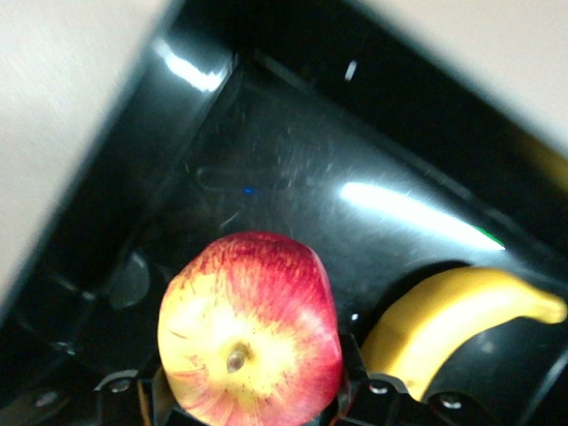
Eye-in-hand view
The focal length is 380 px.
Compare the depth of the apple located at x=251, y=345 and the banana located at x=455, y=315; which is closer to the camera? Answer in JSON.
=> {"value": "apple"}
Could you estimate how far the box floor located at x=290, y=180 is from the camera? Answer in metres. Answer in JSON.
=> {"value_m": 0.235}
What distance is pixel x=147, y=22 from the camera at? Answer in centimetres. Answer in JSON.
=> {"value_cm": 22.2}
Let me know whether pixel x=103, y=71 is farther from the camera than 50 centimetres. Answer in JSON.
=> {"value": false}
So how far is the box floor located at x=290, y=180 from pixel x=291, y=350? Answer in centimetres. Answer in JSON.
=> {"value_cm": 13.2}
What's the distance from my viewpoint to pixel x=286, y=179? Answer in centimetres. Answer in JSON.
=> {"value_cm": 23.5}
